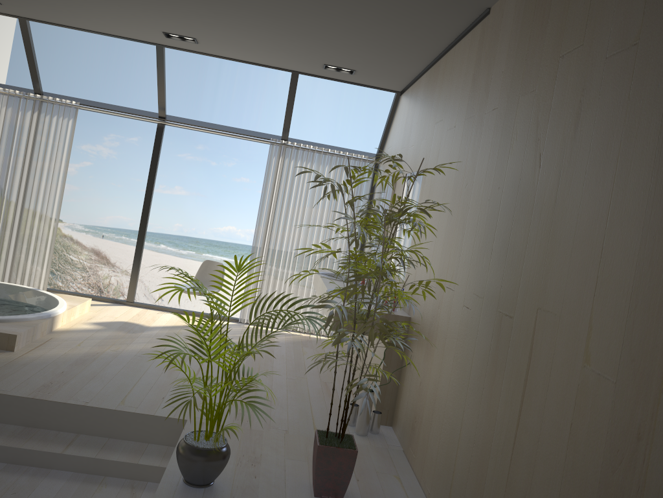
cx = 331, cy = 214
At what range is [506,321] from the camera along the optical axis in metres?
2.42

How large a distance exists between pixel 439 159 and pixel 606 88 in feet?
6.67

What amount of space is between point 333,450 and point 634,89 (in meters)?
2.06

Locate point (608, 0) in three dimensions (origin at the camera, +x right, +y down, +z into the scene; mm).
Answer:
(989, -763, 2043)

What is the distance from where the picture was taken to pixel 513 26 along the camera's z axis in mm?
2974

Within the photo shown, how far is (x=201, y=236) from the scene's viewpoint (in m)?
16.5

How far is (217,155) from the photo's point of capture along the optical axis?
54.2 ft

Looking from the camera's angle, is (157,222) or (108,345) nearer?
(108,345)

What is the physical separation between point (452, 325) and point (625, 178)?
154 cm

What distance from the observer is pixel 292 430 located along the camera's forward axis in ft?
11.8

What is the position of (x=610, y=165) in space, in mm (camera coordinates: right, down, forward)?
(900, -157, 1847)

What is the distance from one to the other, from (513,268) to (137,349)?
3.45m

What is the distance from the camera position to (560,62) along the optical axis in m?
2.35

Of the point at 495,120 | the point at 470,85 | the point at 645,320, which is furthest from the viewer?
the point at 470,85

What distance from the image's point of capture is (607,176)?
1.85 meters

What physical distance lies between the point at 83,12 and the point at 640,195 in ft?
16.0

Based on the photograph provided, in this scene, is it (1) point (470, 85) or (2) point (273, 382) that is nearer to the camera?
(1) point (470, 85)

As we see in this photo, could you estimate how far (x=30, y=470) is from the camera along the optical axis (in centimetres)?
311

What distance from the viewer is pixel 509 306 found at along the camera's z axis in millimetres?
2418

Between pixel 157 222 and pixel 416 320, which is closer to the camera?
pixel 416 320

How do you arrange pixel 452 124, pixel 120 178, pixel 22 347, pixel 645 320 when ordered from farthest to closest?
pixel 120 178 → pixel 22 347 → pixel 452 124 → pixel 645 320

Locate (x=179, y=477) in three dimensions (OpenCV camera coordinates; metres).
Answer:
(-0.74, 1.27, 2.78)

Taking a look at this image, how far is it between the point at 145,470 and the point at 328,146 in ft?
13.6
